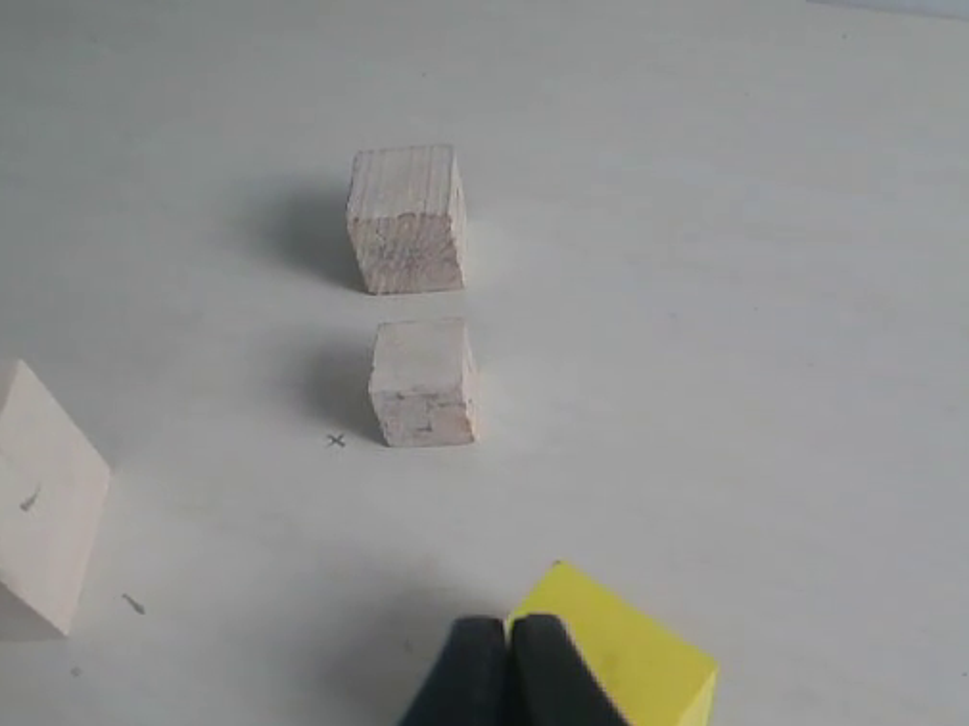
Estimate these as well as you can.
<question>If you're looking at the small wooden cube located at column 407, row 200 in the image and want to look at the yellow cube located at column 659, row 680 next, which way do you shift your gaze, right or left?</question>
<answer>right</answer>
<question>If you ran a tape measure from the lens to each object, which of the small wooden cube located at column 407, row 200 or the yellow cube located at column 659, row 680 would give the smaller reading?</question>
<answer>the yellow cube</answer>
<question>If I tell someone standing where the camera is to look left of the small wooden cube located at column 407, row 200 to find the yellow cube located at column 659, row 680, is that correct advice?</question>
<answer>no</answer>
